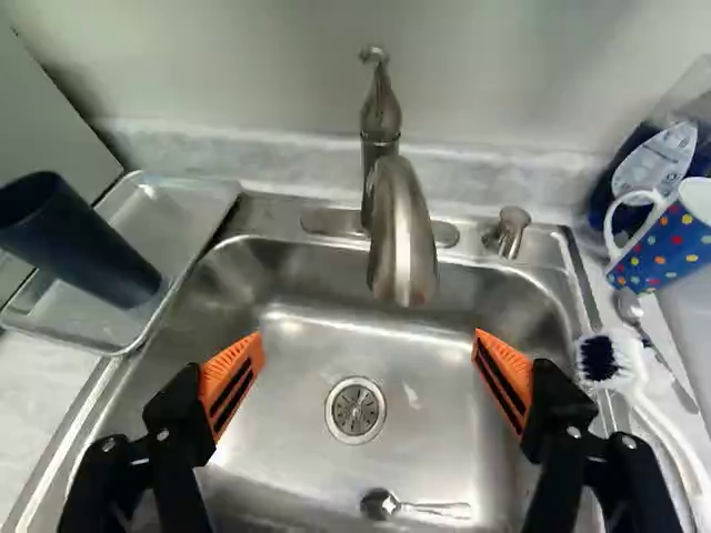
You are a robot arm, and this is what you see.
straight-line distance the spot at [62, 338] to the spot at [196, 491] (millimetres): 432
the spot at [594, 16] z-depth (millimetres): 265
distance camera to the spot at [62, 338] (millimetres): 341
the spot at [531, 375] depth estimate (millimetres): 124
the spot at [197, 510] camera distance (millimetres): 80
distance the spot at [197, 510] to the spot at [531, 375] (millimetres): 140
